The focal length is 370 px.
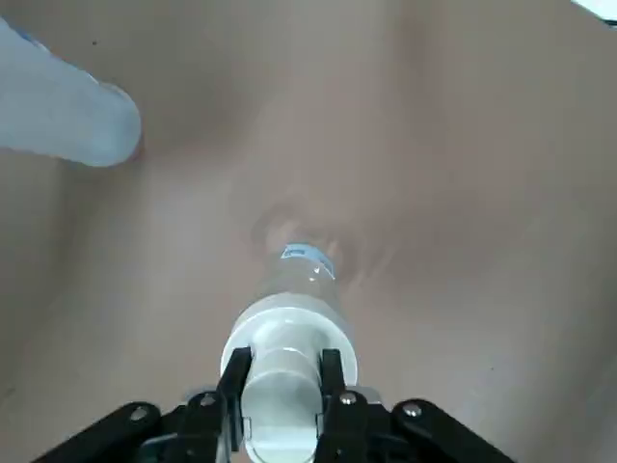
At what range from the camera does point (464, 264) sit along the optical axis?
16.26 inches

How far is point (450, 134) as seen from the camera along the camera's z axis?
0.402 meters

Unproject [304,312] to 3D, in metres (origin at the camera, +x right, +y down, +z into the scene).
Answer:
(-0.002, 0.033, 0.159)

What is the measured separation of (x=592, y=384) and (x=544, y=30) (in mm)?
399

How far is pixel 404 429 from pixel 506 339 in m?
0.385

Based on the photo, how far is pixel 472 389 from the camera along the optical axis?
1.392 ft

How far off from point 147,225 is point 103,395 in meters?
0.201

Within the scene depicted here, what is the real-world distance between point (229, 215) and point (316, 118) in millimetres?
140

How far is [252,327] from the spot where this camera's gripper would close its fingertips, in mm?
22

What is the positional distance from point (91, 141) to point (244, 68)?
0.550 feet

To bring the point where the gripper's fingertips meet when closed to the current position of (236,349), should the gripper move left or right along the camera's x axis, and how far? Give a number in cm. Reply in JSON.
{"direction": "left", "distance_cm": 2.1}

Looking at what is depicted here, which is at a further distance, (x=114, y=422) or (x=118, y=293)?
(x=118, y=293)

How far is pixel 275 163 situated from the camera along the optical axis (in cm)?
40.1

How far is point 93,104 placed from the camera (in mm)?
326

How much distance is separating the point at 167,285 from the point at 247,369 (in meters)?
0.302

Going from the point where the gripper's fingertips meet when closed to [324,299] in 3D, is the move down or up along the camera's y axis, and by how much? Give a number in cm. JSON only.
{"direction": "up", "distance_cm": 2.3}

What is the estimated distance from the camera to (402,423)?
0.099 meters

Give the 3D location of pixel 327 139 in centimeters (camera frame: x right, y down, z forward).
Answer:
(1.9, -10.0, 40.0)

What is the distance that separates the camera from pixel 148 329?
0.412 meters

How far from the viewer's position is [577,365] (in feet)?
1.393

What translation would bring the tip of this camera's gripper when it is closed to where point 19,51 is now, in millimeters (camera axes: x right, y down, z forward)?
(-185, -176, 92)

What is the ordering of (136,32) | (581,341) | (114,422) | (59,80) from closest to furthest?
(114,422) → (59,80) → (136,32) → (581,341)

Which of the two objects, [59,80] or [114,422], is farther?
[59,80]

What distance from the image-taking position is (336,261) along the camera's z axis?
41.0 cm

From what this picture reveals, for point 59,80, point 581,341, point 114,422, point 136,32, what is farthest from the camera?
point 581,341

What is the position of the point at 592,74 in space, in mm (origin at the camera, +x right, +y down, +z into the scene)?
(304, -171, 399)
